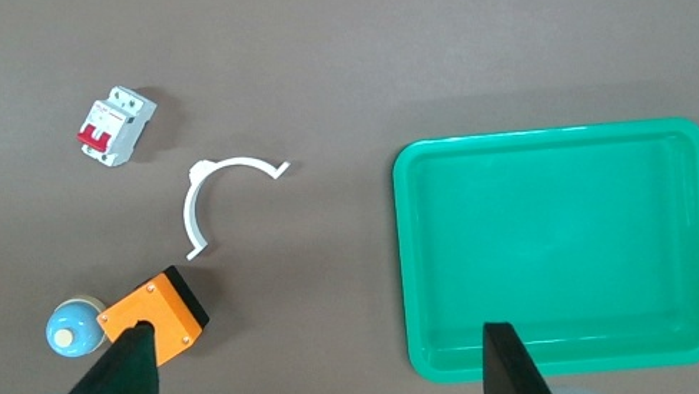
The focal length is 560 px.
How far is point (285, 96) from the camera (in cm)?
61.5
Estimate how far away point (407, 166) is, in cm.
58.6
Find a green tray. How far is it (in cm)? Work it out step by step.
Position in the image: (569, 234)
Endpoints: (548, 130), (568, 372)
Size in the image = sqrt((568 - 548)^2 + (372 - 130)^2) = 243 px
Actual size: about 26.4 cm
Distance from the camera = focal length * actual size / size in the image = 560 * 26.4 / 243 = 60.8 cm
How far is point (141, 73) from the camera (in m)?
0.619
